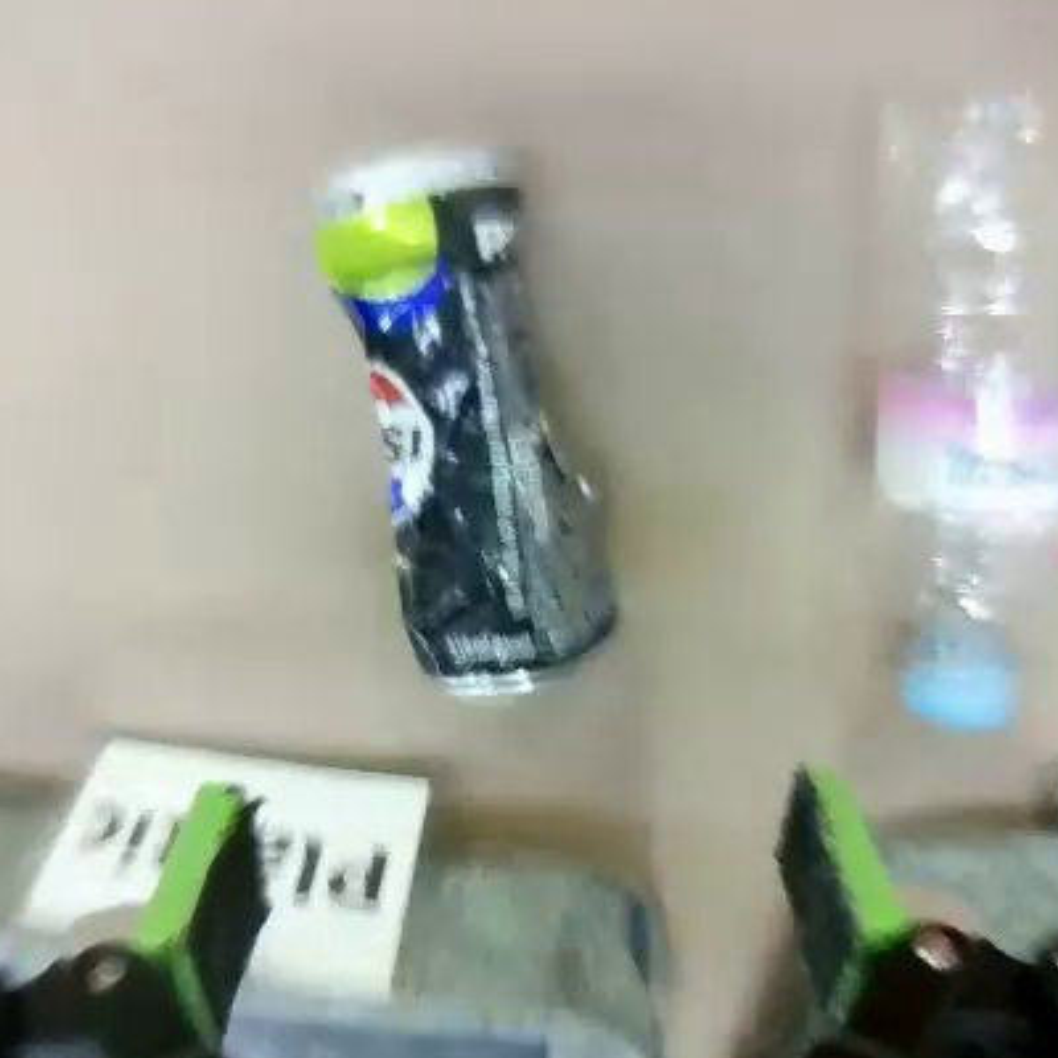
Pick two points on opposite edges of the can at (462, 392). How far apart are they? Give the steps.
Actual size: about 13.3 cm
Endpoints: (405, 151), (532, 689)
Apparent size = sqrt((532 - 405)^2 + (689 - 151)^2) = 553 px
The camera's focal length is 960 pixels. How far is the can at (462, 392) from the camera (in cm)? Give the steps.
Distance from the camera = focal length * actual size / apparent size = 960 * 13.3 / 553 = 23.1 cm
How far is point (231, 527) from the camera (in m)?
0.284
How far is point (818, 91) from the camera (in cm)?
24.2
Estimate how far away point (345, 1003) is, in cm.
22.4
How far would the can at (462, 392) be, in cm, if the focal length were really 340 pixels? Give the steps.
Distance from the camera = focal length * actual size / apparent size = 340 * 13.3 / 553 = 8.2 cm
